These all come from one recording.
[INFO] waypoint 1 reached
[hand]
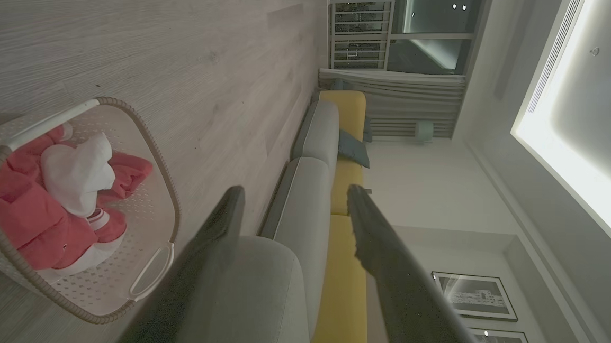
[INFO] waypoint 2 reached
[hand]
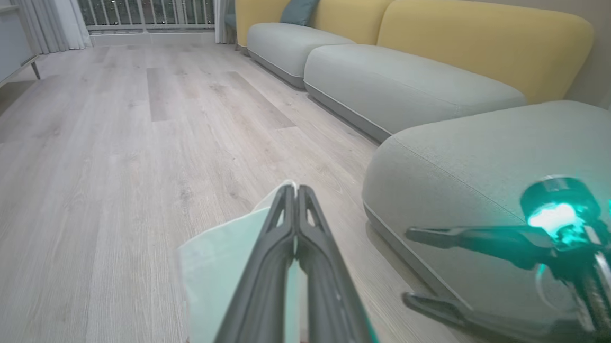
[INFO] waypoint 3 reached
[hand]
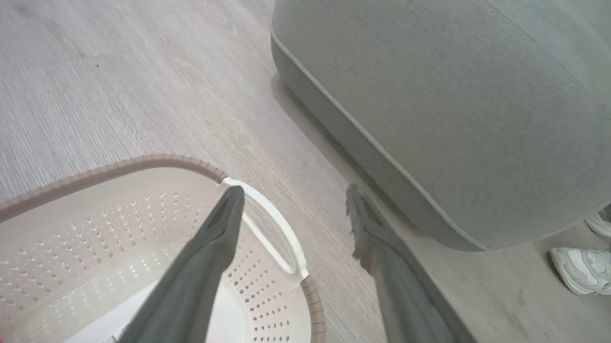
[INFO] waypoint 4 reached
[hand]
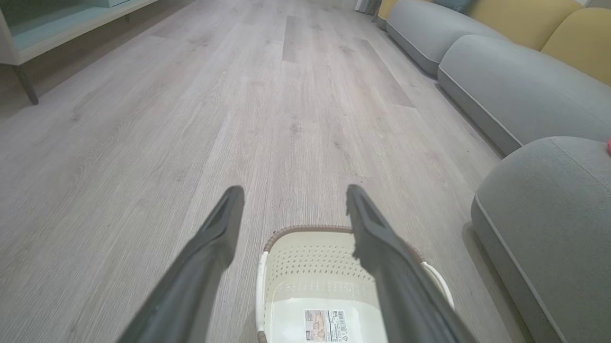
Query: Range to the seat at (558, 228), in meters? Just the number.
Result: 0.49
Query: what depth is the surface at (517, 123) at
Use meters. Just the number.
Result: 1.09
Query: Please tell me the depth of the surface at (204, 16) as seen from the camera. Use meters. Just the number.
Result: 1.90
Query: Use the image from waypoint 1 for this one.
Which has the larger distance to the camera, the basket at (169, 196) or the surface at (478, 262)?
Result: surface at (478, 262)
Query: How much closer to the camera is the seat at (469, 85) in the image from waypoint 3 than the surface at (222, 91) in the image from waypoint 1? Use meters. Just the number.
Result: 0.66
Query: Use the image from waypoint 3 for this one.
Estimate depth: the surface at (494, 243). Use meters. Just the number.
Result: 0.38
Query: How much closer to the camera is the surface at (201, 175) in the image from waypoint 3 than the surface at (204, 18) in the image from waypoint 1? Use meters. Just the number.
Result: 0.57
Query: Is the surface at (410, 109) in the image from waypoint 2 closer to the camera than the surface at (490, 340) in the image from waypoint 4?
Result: no
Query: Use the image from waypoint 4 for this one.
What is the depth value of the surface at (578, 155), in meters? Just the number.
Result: 0.51
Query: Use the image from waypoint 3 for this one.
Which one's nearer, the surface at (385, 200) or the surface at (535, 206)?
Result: surface at (535, 206)
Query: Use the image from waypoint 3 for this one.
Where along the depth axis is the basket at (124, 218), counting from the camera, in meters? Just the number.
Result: 0.26
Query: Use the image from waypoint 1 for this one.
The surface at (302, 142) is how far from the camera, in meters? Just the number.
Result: 2.30
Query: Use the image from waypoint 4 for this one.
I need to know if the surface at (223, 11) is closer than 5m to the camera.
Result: yes
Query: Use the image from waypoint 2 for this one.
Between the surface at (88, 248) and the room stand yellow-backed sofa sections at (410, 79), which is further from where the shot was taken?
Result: room stand yellow-backed sofa sections at (410, 79)
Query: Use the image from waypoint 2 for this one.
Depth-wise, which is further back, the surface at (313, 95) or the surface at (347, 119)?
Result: surface at (313, 95)
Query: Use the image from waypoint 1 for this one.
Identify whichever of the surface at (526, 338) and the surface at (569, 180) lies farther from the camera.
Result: surface at (569, 180)
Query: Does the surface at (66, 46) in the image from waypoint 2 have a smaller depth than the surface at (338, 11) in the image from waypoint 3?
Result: no
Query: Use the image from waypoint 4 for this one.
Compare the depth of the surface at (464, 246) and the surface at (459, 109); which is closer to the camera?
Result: surface at (464, 246)
